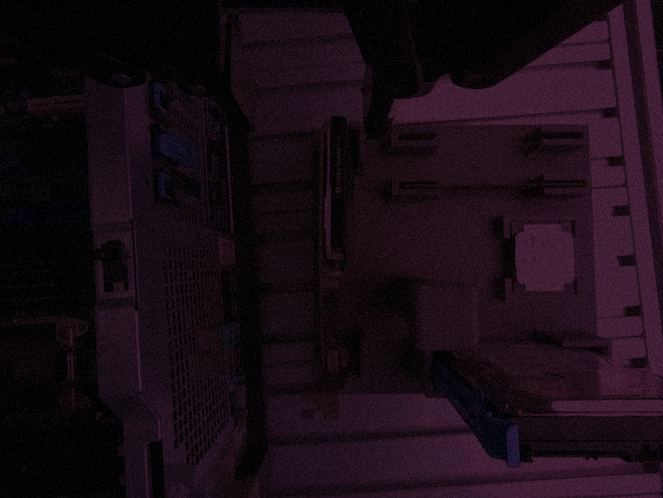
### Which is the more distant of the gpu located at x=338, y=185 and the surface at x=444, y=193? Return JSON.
{"result": "surface at x=444, y=193"}

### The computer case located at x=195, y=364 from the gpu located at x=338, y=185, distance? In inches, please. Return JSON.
{"result_in": 5.1}

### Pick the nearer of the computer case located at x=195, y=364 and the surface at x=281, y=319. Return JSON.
{"result": "computer case located at x=195, y=364"}

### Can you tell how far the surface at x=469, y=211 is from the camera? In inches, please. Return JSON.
{"result_in": 12.6}

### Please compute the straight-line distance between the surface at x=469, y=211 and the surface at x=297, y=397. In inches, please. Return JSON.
{"result_in": 7.8}

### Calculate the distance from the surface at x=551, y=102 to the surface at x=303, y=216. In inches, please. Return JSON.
{"result_in": 8.8}

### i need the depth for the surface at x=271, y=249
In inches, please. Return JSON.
{"result_in": 12.9}

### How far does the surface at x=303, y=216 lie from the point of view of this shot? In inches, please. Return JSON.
{"result_in": 13.0}

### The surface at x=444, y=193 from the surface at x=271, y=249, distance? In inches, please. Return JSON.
{"result_in": 5.7}

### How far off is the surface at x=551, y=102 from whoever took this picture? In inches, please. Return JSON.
{"result_in": 13.1}

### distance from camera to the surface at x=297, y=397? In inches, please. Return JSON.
{"result_in": 12.7}

